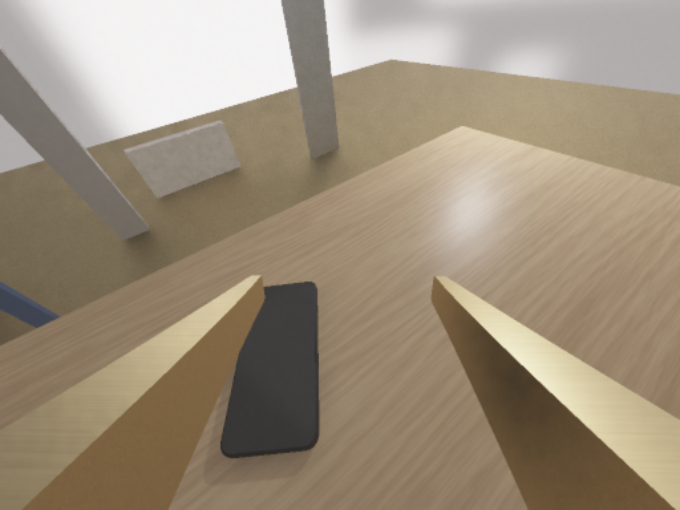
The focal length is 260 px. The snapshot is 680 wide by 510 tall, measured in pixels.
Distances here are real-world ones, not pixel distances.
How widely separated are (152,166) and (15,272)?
1117 mm

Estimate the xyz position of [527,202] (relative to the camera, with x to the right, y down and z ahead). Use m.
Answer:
(0.260, -0.073, 0.356)

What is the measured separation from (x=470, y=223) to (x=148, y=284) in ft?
1.373

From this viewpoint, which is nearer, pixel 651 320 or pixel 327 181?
pixel 651 320

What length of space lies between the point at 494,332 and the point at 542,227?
319mm

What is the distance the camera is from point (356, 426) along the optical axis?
195 mm

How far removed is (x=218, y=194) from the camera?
2161 millimetres

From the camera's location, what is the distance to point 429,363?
22.2 cm

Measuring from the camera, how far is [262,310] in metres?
0.267

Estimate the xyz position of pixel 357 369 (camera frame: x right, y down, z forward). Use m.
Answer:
(0.016, 0.100, 0.224)

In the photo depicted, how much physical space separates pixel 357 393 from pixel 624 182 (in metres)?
0.472

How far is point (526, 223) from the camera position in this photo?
32.8cm

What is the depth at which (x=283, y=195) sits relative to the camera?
204.6 cm

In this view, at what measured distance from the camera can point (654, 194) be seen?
0.342 m

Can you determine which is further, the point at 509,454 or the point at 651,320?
the point at 651,320

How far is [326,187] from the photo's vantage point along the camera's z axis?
2.066m

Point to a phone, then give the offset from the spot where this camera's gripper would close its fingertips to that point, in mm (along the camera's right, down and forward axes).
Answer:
(276, 377), offset (-57, 87, 82)

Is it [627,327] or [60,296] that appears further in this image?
[60,296]
